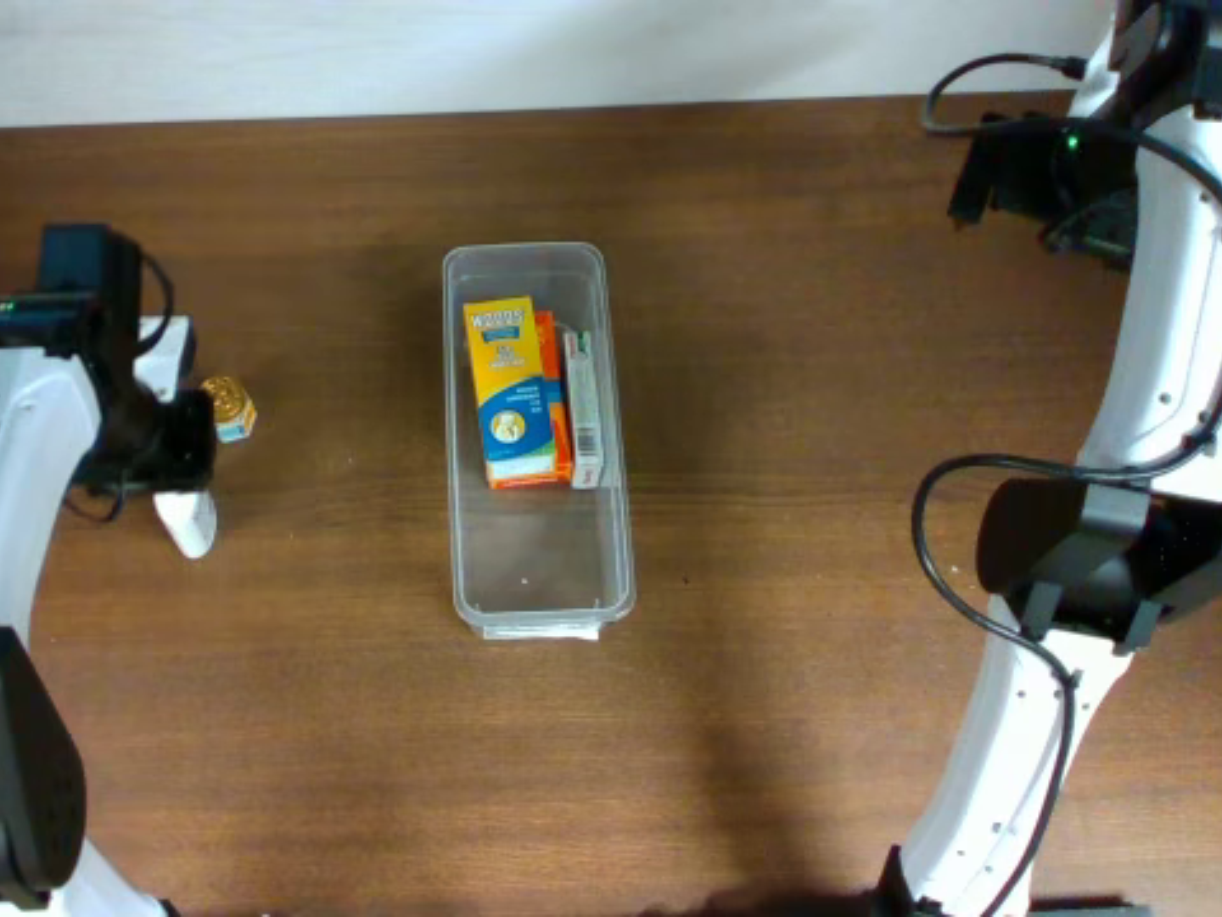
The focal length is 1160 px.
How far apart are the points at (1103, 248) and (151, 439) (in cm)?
60.3
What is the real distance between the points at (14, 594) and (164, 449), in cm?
27.2
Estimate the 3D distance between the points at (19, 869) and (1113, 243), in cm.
68.5
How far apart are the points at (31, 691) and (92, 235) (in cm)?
31.7
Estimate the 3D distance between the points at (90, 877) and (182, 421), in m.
0.305
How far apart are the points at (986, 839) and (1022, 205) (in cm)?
37.6
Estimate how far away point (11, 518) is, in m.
0.511
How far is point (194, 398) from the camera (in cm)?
78.4
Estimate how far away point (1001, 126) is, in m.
0.738
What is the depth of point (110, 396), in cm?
63.8
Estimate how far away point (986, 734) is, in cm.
64.2
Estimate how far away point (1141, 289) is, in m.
0.564
